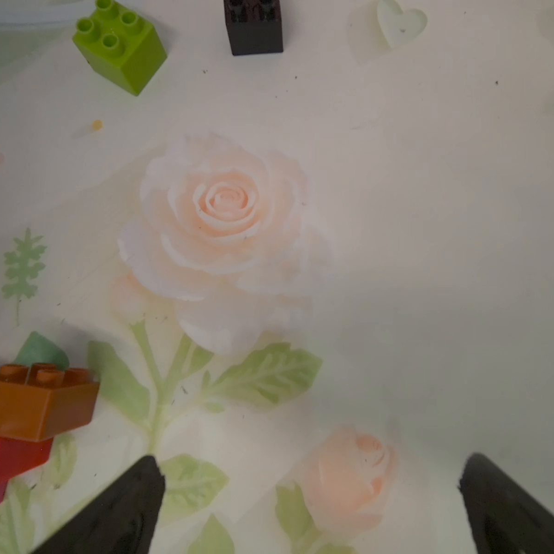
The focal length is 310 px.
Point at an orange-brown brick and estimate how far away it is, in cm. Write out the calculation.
Location: (30, 408)
Endpoints: (25, 440), (37, 362)
Span in pixels = √((37 - 25)² + (440 - 362)²) = 79 px
Physical span ≈ 3.6 cm
Distance = focal length · physical span / span in pixels = 310 · 3.6 / 79 = 14.1 cm
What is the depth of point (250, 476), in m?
0.155
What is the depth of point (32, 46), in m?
0.187
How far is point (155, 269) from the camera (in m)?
0.168
